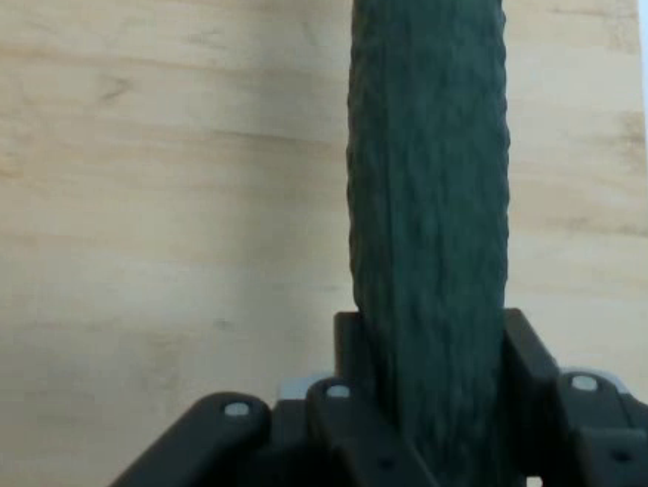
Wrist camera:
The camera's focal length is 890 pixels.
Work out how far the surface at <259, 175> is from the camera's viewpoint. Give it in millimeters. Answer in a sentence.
The surface at <259, 175> is at a depth of 297 mm.
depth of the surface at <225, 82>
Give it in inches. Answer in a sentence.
The surface at <225, 82> is at a depth of 12.0 in.
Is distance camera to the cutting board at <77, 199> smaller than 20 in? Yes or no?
Yes.
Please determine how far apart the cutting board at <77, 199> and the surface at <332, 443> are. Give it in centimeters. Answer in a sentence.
Measured in 3D, the distance from the cutting board at <77, 199> to the surface at <332, 443> is 18.1 cm.
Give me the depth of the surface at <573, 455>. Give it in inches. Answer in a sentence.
From where the picture was taken, the surface at <573, 455> is about 4.9 in away.
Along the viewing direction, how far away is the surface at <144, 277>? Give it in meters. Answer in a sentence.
The depth of the surface at <144, 277> is 0.279 m.
